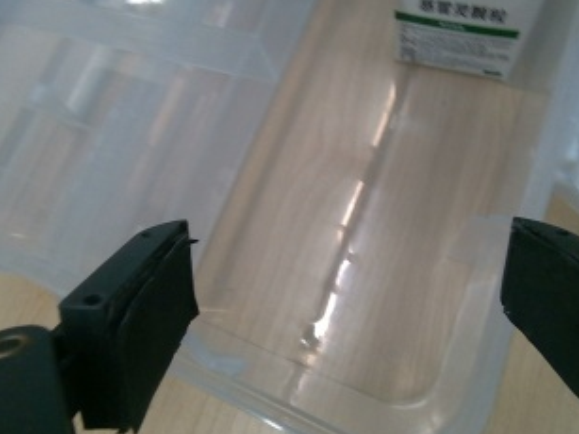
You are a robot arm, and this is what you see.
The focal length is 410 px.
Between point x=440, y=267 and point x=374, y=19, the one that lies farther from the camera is point x=374, y=19.
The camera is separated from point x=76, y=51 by 36 centimeters.
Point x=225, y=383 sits 25 centimeters from the camera.
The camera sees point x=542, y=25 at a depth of 26 centimeters.
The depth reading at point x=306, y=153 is 28 centimeters.
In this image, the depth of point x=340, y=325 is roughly 25 centimeters.
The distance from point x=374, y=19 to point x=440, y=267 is 19 centimeters.
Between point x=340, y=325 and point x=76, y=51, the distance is 32 centimeters.
